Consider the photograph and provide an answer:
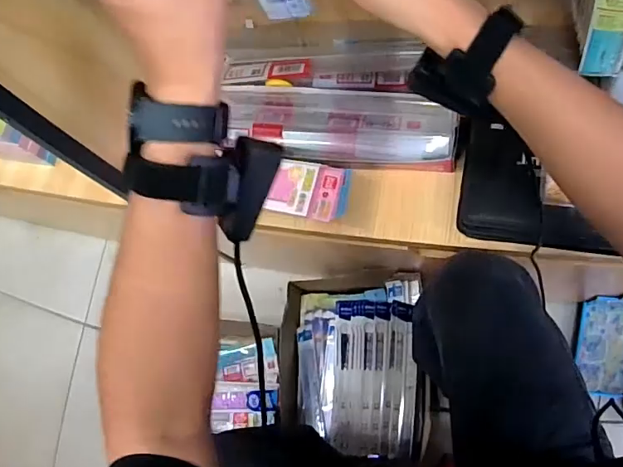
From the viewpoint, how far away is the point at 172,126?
0.904ft

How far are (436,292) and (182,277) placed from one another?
37.4cm

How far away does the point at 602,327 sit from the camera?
0.90m

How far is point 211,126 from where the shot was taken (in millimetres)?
283

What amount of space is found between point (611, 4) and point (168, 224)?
415 mm

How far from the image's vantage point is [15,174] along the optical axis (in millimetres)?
876

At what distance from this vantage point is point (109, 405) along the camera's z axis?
11.67 inches

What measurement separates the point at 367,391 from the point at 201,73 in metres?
0.65

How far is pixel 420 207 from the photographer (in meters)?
0.66

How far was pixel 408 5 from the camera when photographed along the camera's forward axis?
296 millimetres

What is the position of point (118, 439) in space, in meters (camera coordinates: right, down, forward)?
(-0.119, 0.135, 0.292)

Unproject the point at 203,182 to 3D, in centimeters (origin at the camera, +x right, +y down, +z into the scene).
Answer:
(-6.2, -2.9, 28.9)

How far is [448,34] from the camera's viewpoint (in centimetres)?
29.6

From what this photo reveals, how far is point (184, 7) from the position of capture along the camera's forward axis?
0.25 m

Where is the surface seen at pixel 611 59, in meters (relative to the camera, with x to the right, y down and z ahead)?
(0.321, -0.168, 0.449)
